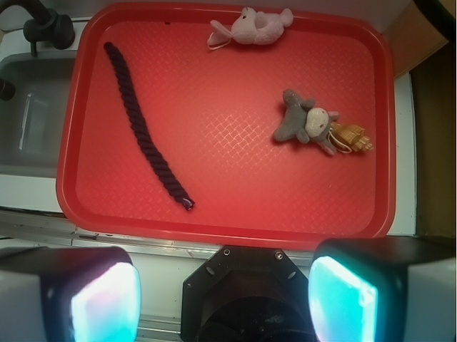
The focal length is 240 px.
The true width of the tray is 257 mm.
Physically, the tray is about 418 mm in length.
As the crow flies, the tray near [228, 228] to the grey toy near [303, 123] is 153 mm.
